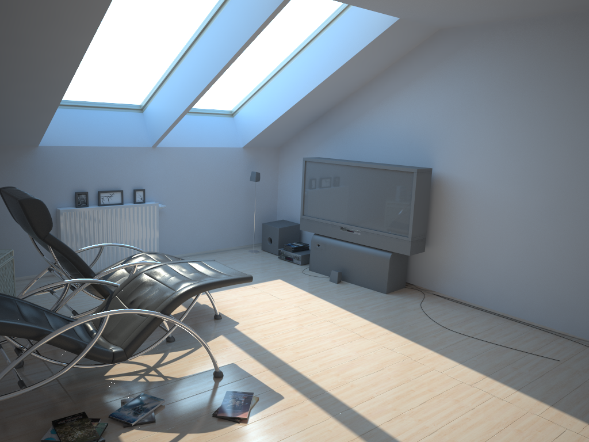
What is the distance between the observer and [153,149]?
651 centimetres

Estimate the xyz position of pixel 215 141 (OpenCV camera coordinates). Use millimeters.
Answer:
(-1104, -1104, 7120)

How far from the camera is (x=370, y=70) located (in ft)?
19.9

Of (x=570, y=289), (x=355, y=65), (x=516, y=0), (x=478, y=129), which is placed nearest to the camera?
(x=516, y=0)

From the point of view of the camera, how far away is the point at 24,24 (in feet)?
12.3

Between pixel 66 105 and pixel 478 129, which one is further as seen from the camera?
pixel 66 105

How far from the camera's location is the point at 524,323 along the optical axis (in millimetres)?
5081

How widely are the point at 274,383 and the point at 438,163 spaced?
127 inches

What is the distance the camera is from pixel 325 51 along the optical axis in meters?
5.91

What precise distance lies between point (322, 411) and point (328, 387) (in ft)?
1.05

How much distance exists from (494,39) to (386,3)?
1.30 meters

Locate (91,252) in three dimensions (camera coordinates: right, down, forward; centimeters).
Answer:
(-242, 37, 609)

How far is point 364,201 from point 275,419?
3.24 meters

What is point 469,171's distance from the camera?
17.7ft

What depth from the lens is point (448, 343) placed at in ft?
14.8

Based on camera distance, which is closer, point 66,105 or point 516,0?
point 516,0

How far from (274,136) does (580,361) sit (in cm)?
469

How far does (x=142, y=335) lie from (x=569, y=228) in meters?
3.82

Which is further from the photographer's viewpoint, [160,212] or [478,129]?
[160,212]

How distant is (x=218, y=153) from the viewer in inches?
281

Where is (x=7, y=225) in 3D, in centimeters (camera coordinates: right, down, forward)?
(-313, 5, 556)

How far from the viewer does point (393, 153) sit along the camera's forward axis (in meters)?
6.15

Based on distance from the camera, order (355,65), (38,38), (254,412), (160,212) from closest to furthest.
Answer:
(254,412) < (38,38) < (355,65) < (160,212)
